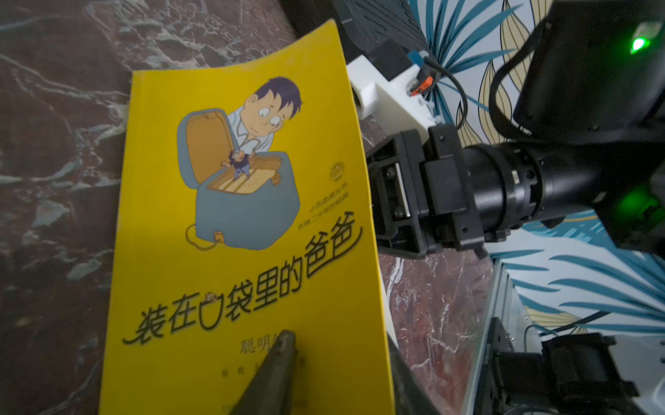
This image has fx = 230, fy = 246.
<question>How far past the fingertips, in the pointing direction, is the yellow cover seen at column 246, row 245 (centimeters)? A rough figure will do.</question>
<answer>3</answer>
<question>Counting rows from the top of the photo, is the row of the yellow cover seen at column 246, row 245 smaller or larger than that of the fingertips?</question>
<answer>smaller</answer>
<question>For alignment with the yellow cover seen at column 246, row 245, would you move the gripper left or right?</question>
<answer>left</answer>
